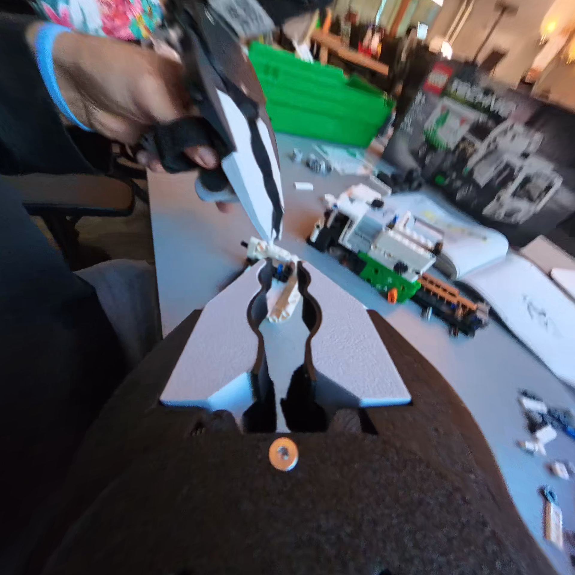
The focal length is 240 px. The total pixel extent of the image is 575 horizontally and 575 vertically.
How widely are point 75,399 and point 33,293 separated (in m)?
0.084

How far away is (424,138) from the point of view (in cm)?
50.4

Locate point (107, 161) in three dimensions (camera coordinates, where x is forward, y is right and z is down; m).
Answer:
(0.243, -0.181, -0.127)

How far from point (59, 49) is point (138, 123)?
5.6 cm

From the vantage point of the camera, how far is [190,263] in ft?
0.738

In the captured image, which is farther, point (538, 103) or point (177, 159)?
point (538, 103)

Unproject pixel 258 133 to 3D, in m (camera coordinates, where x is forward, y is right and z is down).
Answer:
(0.192, -0.024, -0.123)

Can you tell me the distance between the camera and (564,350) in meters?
0.287

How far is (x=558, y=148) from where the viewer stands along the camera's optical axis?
1.244 feet

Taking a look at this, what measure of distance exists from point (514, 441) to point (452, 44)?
736.1 cm

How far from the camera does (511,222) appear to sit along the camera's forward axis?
17.75 inches

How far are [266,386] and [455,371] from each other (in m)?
0.182

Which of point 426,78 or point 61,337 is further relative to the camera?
point 426,78

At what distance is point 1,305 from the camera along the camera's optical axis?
0.485ft

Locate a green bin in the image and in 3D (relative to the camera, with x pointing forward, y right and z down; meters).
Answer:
(311, 102), at (0.475, 0.047, -0.364)

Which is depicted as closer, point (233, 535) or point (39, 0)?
point (233, 535)

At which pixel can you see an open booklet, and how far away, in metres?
(466, 230), 0.401 metres

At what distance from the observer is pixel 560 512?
0.548 ft

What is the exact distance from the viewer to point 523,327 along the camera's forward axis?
290 mm
